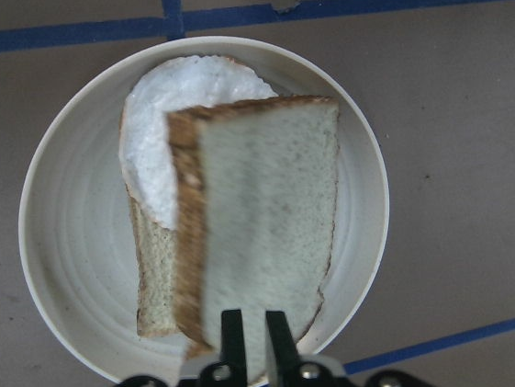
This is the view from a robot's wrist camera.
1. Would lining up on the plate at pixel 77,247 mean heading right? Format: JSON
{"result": false}
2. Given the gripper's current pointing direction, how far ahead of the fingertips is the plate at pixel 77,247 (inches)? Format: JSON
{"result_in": 2.7}
